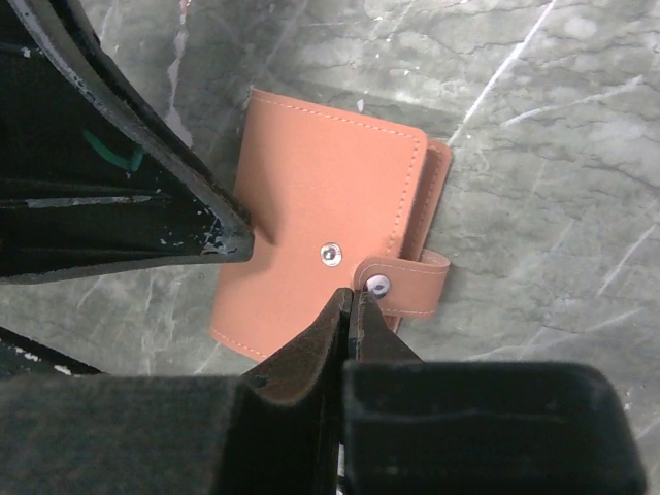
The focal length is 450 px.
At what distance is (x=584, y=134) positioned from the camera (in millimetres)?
148

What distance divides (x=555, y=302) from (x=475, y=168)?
59 millimetres

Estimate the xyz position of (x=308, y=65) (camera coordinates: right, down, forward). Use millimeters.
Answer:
(-8, -72, 177)

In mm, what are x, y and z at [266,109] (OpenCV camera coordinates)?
(-23, -51, 169)

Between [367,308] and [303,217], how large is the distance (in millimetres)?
58

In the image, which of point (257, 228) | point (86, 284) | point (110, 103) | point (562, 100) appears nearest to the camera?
point (110, 103)

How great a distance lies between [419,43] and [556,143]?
62 millimetres

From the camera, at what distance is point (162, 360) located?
232mm

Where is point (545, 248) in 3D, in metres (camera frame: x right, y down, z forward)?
(0.080, 0.000, 0.159)

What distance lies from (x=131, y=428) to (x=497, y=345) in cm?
16.3

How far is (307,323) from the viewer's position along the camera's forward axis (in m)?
0.18

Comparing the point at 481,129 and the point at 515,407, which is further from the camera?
the point at 481,129

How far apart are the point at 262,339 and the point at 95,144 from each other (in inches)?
3.67

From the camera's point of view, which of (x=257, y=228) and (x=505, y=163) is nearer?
(x=505, y=163)

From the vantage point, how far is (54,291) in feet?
0.81

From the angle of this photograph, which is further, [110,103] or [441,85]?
[441,85]

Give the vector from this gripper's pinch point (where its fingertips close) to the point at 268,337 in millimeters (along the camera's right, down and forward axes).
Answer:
(-33, 19, 35)

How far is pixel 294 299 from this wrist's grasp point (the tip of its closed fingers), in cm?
3.6

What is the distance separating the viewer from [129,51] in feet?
0.67

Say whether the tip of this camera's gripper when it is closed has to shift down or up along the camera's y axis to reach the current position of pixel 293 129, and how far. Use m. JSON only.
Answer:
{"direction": "up", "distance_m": 0.061}

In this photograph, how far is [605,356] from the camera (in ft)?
0.52

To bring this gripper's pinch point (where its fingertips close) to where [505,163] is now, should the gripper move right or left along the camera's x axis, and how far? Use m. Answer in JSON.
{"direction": "right", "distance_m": 0.056}

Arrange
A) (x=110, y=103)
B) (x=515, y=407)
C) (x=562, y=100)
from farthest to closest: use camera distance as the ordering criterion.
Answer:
(x=562, y=100) → (x=110, y=103) → (x=515, y=407)

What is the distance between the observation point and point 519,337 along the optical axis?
0.17m

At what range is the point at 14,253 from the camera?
0.451ft

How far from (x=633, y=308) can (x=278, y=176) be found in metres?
0.14

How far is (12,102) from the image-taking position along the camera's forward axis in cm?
12.4
